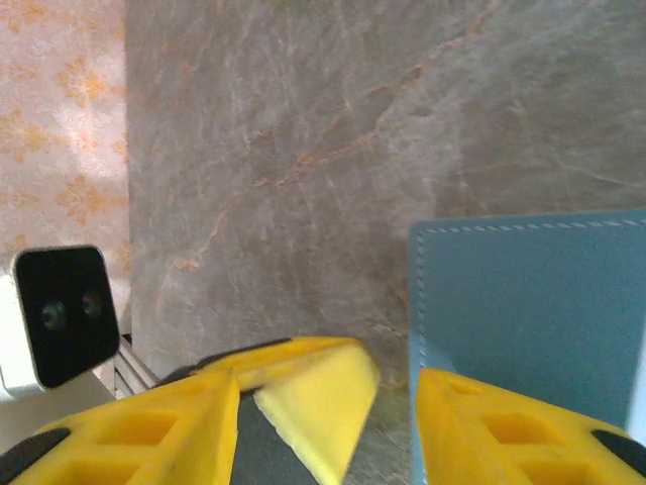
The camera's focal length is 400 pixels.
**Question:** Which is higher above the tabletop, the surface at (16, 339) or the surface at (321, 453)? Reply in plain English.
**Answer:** The surface at (16, 339) is higher.

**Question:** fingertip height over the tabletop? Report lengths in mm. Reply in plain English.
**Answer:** I'd estimate 55 millimeters.

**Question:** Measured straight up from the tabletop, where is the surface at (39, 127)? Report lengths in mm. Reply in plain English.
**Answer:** Its height is 74 millimeters.

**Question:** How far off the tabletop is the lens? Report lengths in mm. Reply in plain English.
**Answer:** It's 114 millimeters up.

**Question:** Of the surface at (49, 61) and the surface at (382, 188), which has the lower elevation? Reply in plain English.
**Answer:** It's the surface at (382, 188).

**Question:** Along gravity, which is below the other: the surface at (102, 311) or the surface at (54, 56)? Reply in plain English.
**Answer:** It's the surface at (54, 56).

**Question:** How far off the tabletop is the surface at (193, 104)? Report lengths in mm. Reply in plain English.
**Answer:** Its height is 0 millimeters.

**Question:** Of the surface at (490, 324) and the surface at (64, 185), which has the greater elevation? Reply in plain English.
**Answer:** The surface at (64, 185) is higher.

